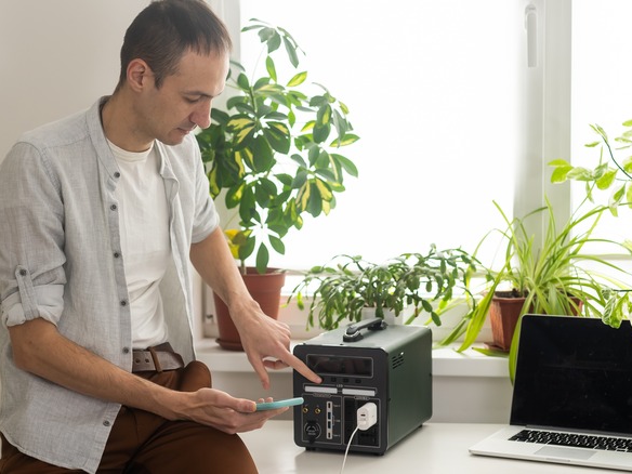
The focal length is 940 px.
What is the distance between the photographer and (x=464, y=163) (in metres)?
2.55

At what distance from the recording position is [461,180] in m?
2.56

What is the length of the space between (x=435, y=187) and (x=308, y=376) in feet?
2.57

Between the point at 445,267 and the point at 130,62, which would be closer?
the point at 130,62

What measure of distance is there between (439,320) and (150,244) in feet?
2.57

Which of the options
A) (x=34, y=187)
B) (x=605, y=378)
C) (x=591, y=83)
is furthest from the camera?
(x=591, y=83)

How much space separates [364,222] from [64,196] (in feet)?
3.36

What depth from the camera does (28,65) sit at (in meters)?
2.17

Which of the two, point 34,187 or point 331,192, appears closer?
point 34,187

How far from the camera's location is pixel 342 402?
2027 millimetres

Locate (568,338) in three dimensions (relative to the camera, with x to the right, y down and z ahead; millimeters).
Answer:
(582, 233, 2140)

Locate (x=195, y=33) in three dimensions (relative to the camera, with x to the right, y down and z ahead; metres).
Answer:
(-0.23, -0.39, 1.79)

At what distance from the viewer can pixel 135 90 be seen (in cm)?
181

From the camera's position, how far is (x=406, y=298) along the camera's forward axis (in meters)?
2.35

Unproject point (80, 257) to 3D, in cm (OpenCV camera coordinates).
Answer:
(-44, 4, 178)

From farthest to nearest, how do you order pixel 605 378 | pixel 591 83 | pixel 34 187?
pixel 591 83 > pixel 605 378 > pixel 34 187

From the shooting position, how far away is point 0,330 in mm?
1806

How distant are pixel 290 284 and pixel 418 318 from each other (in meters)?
0.38

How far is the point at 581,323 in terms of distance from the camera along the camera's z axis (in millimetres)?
2129

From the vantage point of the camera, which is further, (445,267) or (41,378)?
(445,267)

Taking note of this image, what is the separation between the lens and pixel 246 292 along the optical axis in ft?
6.96

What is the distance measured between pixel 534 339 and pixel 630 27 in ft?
2.90

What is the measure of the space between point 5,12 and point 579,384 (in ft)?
5.04
